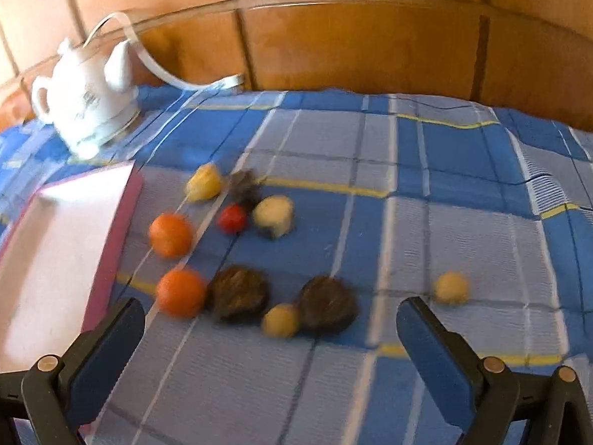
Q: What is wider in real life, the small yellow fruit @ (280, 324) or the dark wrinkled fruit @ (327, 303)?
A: dark wrinkled fruit
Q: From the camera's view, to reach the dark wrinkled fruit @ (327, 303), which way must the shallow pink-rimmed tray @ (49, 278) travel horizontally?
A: right
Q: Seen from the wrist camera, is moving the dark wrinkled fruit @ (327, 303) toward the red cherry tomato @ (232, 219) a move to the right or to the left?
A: left
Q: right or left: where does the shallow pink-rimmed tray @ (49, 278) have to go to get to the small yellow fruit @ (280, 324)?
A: right
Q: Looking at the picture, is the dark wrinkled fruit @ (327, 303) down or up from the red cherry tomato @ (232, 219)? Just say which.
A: down
